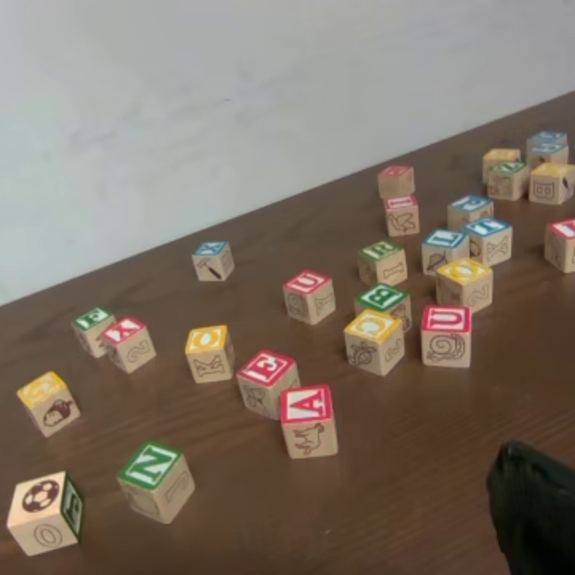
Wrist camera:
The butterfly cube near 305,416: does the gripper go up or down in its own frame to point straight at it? Down.
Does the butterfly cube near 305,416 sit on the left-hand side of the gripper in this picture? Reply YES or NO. NO.
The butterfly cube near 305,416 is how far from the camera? Around 11.8in.
